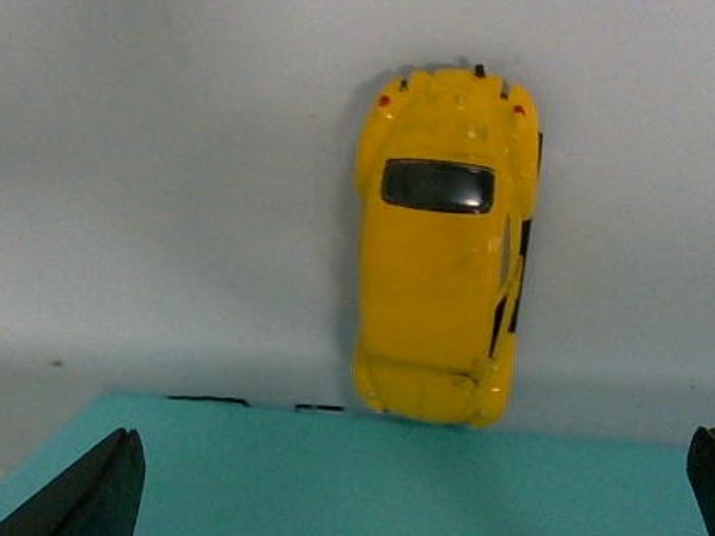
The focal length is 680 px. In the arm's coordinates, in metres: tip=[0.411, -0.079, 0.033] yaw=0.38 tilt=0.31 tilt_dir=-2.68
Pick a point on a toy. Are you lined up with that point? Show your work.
Toy: pixel (447, 238)
Where the gripper would land: (472, 239)
Error right in the image ≈ -0.006 m
Error up in the image ≈ -0.001 m
Image right, in the arm's axes = (cos(yaw), sin(yaw)) = (cos(0.38), sin(0.38)) = (0.929, 0.371)
Image up, in the arm's axes = (-sin(yaw), cos(yaw)) = (-0.371, 0.929)
Move = error right × image right + error up × image up = -0.006 × (0.929, 0.371) + (-0.001) × (-0.371, 0.929) = (-0.005, -0.003) m
Target = tip + move = (0.411, -0.079) + (-0.005, -0.003) = (0.406, -0.082) m
Length of the move = √((-0.005)² + (-0.003)²) = 0.006 m
Lined up (within 0.02 m)? 0.006 < 0.02, so yes
